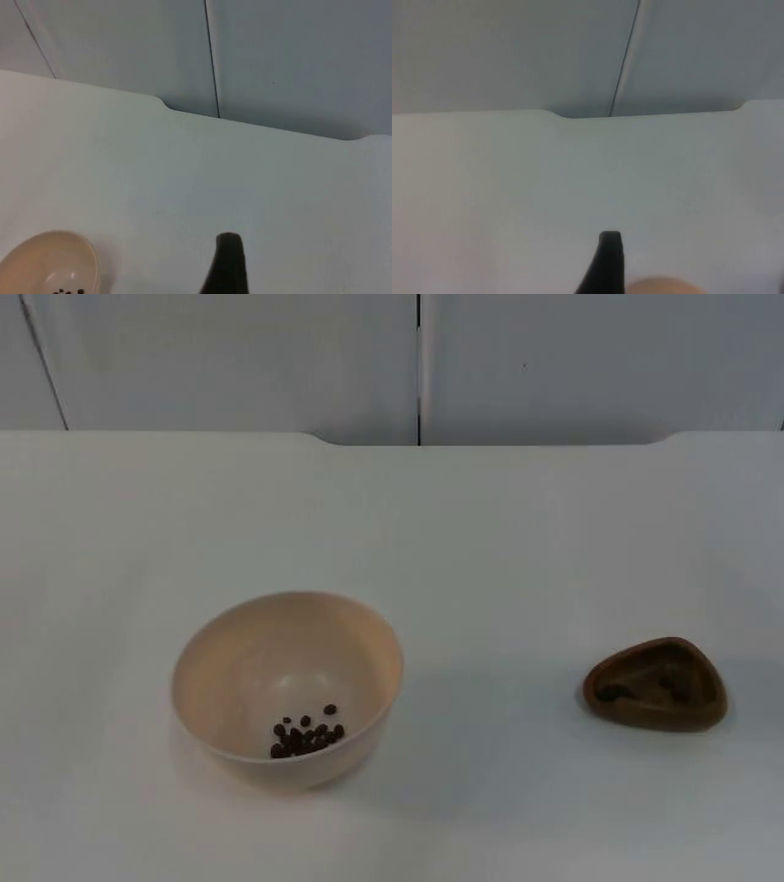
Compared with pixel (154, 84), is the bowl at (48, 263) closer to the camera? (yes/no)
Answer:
Yes
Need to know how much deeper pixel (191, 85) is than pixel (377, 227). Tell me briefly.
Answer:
Estimated 17.6 centimetres.
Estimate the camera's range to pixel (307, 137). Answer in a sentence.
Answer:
It's about 66.5 centimetres away.
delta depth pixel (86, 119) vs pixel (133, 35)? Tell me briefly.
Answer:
Something like 11.3 centimetres.
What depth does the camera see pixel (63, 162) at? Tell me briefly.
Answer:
Around 71.0 centimetres.
